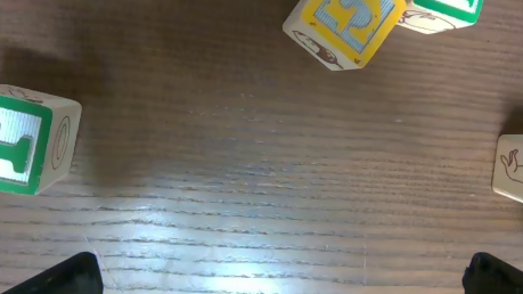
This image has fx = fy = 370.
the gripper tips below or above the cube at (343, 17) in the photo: below
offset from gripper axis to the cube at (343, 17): right by 1 in / up by 2 in
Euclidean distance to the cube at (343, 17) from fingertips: 3 in
